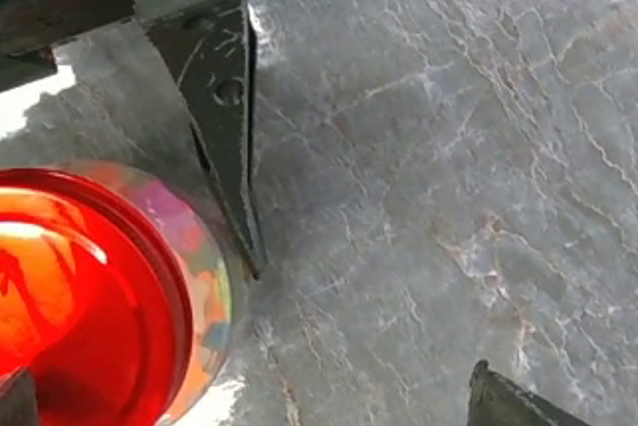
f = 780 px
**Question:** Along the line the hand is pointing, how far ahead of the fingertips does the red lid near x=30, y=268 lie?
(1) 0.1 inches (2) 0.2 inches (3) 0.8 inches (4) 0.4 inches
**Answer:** 3

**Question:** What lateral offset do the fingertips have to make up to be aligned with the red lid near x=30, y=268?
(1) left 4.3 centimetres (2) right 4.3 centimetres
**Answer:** 1

